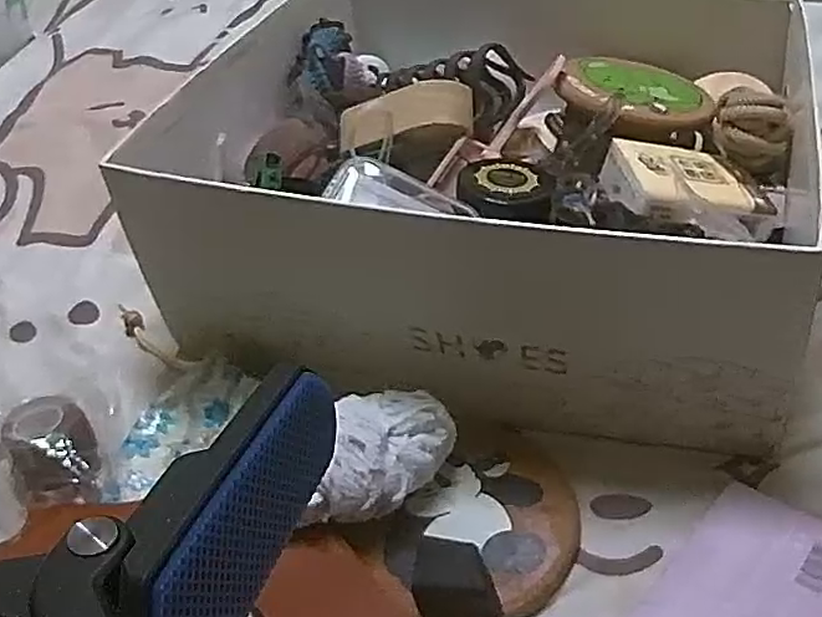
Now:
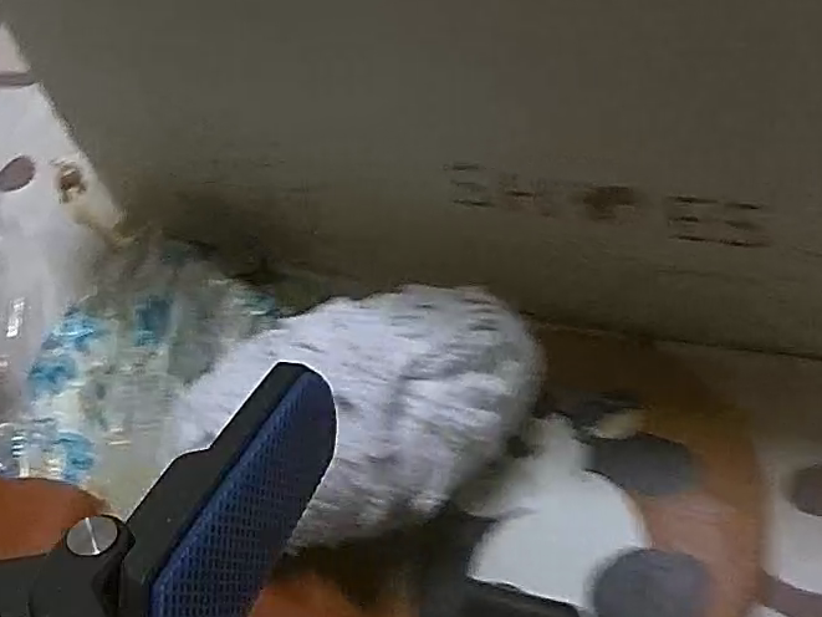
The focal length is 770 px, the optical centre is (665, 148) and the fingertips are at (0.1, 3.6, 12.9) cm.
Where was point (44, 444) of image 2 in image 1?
[135, 486]
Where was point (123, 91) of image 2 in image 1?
[196, 277]
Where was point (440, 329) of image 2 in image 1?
[405, 411]
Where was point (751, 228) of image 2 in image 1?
[562, 363]
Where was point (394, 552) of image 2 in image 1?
[377, 529]
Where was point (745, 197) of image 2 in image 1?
[558, 347]
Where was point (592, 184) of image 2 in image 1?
[481, 339]
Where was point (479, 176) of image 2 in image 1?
[424, 334]
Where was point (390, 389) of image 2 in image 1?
[380, 439]
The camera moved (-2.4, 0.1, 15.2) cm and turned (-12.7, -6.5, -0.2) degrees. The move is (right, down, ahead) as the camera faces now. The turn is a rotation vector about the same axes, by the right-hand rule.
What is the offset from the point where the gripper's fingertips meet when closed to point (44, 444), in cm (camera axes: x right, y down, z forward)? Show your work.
Match in image 1: (135, 486)
Lens distortion: too large to triangulate
Depth by eye ≈ 15.0 cm
Right of the camera ≈ -17.4 cm
Down from the camera ≈ 8.3 cm
From the fingertips = (right, down, depth) - fingertips = (-17.4, 8.3, 15.0) - (0.1, 3.6, 12.9) = (-17.5, 4.7, 2.1) cm
Is that point where the fingertips would close? no
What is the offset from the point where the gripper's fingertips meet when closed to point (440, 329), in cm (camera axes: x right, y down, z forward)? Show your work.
Match in image 1: (405, 411)
Lens distortion: too large to triangulate
Depth by eye ≈ 14.8 cm
Right of the camera ≈ -4.5 cm
Down from the camera ≈ 3.6 cm
From the fingertips = (right, down, depth) - fingertips = (-4.5, 3.6, 14.8) - (0.1, 3.6, 12.9) = (-4.6, 0.0, 1.9) cm
Is that point where the fingertips would close? no
